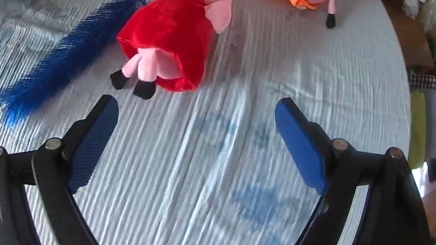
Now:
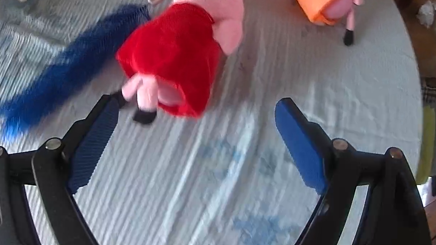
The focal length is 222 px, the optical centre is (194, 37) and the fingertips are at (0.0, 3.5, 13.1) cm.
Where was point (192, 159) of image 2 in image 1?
[189, 131]
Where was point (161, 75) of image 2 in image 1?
[161, 46]
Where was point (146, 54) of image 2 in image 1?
[147, 30]
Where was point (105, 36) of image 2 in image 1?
[105, 23]
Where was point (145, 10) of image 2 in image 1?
out of view
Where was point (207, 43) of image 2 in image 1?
[200, 21]
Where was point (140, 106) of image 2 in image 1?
[141, 78]
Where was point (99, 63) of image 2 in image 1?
[100, 47]
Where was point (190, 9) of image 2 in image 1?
out of view
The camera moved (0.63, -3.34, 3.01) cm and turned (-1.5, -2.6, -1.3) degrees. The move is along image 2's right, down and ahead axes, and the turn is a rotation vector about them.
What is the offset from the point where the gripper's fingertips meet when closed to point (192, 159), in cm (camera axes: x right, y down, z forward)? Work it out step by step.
Match in image 1: (189, 131)
Lens distortion: too large to triangulate
Depth by eye: about 24.5 cm
Right of the camera: about -0.3 cm
Down from the camera: about 15.1 cm
From the fingertips = (right, down, depth) - fingertips = (-0.3, 15.1, 24.5) - (0.0, 3.5, 13.1) = (-0.3, 11.6, 11.4) cm
If I closed now, would that point be between the fingertips? no
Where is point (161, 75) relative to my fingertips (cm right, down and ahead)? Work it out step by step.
Match in image 1: (161, 46)
Lens distortion: small
With the camera's turn undone = (161, 46) rotated by (1.5, 2.6, 1.3) degrees = (171, 40)
Disparity in y = 40 - 75 = -35 px
Pixels from centre = 40 - 37 = 3 px
Depth = (focal length * move down - pixels from centre * move ahead) / disparity = (222 * (-3.34) - 3 * 3.01) / (-35) = (-741.48 - 9.03) / (-35) = -750.51 / (-35) = 21.4 cm
Right of the camera = (x - centre x) * depth / focal length = (161 - 194) * 21.4 / 222 = -3.2 cm
Down from the camera = (y - centre y) * depth / focal length = (75 - 37) * 21.4 / 222 = 3.7 cm
From the fingertips = (right, down, depth) - fingertips = (-3.2, 3.7, 21.4) - (0.0, 3.5, 13.1) = (-3.2, 0.2, 8.3) cm
If I closed now, would that point be between the fingertips? no
